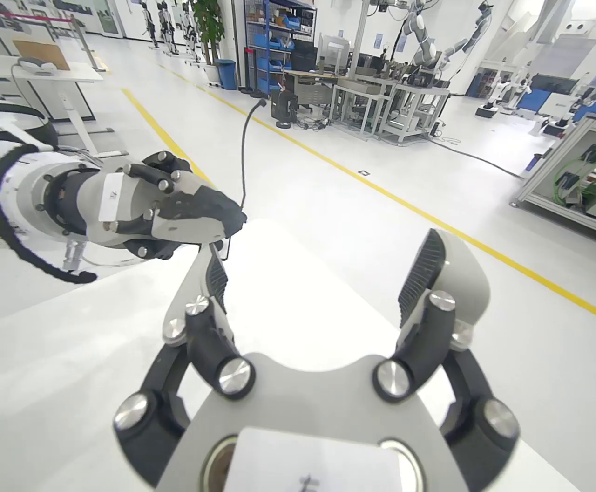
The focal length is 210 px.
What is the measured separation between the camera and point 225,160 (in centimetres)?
237.8

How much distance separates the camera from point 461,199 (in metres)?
2.379

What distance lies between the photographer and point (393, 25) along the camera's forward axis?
3.773m

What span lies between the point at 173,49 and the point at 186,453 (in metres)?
8.912

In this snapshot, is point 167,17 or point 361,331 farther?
point 167,17

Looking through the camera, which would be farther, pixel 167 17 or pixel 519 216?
pixel 167 17

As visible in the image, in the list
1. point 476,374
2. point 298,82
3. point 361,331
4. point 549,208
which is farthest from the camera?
point 298,82

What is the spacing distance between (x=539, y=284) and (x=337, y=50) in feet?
13.775

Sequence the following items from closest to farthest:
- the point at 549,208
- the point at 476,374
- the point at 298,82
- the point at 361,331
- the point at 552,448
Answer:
the point at 476,374
the point at 361,331
the point at 552,448
the point at 549,208
the point at 298,82

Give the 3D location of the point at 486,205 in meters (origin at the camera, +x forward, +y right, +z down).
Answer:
(2.354, 1.937, -0.281)

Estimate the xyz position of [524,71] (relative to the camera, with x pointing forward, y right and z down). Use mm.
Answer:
(4758, 4789, -3644)

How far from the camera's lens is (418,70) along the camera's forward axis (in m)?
3.202

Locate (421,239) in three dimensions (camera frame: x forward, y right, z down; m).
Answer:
(1.769, 0.905, 0.080)

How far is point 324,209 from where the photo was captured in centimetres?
190.5

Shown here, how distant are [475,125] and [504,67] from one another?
1.628 meters

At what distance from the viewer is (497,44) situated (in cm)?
477.4

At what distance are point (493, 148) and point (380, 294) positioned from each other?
432.4 centimetres

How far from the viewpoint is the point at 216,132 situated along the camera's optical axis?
115.78 inches

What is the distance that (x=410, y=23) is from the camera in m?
2.615

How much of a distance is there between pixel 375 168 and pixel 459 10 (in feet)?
12.954

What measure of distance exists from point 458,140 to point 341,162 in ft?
9.578

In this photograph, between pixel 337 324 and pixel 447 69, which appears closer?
pixel 337 324

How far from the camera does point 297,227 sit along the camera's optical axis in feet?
5.541
